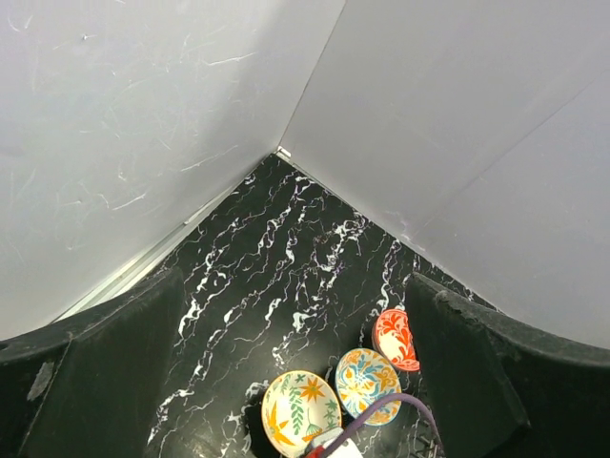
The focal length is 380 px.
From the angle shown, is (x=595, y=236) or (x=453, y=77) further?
(x=595, y=236)

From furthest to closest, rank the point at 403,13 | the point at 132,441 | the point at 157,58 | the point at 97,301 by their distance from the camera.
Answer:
the point at 403,13, the point at 97,301, the point at 157,58, the point at 132,441

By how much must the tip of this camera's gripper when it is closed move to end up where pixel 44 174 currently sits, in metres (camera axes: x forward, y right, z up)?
(0.203, -0.240, 0.074)

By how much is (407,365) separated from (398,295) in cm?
17.8

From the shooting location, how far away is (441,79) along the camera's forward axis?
27.29 inches

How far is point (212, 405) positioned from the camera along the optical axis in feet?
1.787

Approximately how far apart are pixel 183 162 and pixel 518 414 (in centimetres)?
57.1

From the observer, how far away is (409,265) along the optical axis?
34.48 inches

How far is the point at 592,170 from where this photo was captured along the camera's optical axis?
66.9 centimetres

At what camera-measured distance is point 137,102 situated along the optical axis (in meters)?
0.398

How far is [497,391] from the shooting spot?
7.8 cm

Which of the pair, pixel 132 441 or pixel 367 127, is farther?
pixel 367 127

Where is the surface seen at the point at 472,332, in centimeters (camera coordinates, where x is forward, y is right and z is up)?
(8.9, 4.2, -2.4)

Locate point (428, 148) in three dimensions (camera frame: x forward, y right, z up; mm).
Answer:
(778, 272, 174)

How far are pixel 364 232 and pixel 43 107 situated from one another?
0.693 metres

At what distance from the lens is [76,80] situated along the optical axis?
0.313 m

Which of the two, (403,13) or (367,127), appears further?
(367,127)

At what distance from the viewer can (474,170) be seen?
0.761m

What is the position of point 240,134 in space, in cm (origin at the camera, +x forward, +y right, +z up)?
(69.1, -10.6, 18.0)

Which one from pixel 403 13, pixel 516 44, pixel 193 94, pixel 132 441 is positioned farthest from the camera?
pixel 403 13

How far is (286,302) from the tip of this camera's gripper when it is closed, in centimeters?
55.3

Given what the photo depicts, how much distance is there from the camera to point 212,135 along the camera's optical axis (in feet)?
1.971

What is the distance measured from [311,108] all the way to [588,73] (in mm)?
504

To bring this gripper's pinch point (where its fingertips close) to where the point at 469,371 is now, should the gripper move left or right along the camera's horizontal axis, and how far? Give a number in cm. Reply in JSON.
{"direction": "right", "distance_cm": 4.4}

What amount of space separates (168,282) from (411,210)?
0.810 m

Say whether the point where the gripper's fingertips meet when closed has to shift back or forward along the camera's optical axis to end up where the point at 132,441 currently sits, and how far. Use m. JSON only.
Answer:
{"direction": "back", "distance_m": 0.045}

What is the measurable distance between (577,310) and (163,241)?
35.62 inches
